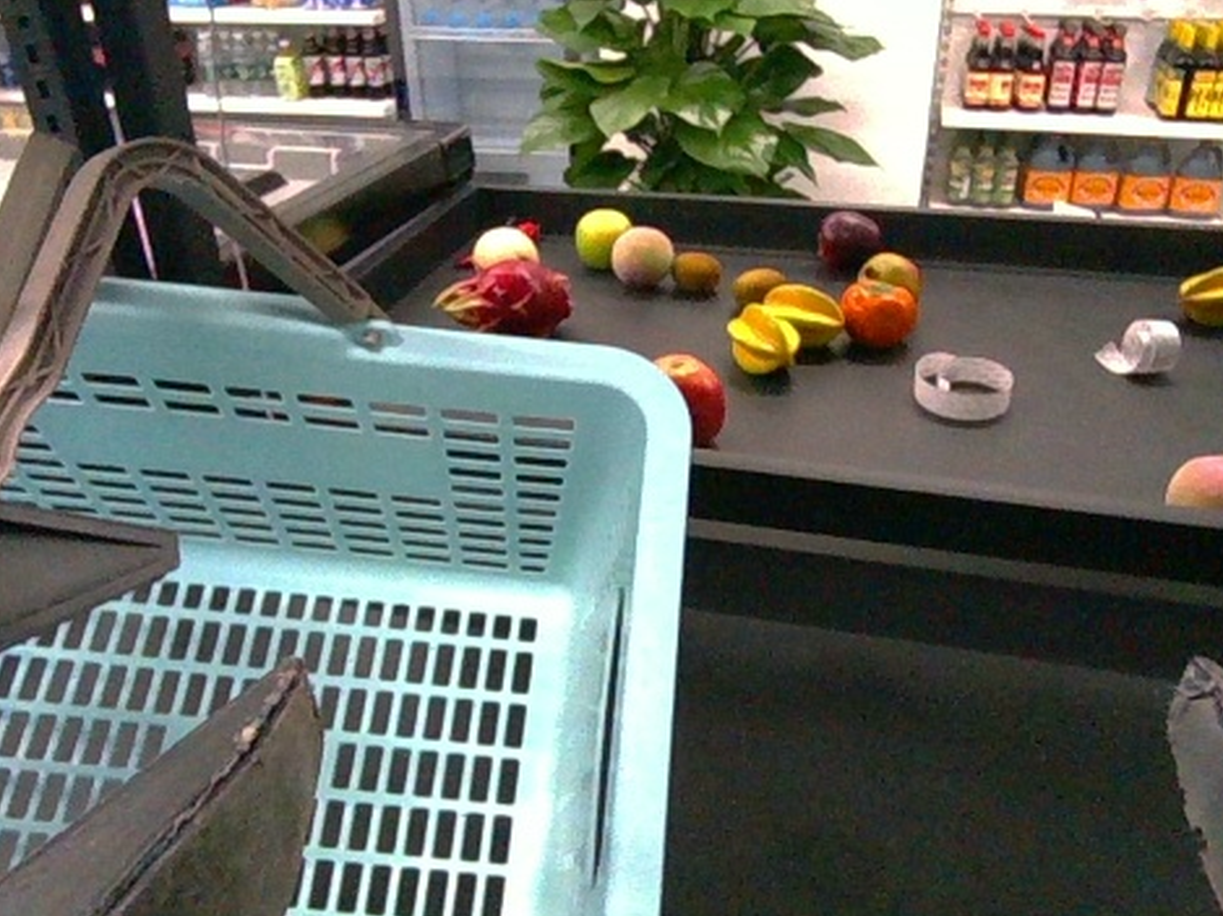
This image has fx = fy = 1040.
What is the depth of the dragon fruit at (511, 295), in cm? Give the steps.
Actual size ≈ 14.3 cm
Opposite edges: (445, 290), (570, 301)
Apparent size = √((570 − 445)² + (301 − 290)²) = 125 px
Depth = focal length × actual size ÷ apparent size = 1040 × 14.3 ÷ 125 = 119.0 cm
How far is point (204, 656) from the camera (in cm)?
50.7
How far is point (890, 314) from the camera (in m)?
1.172
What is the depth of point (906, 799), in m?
0.635
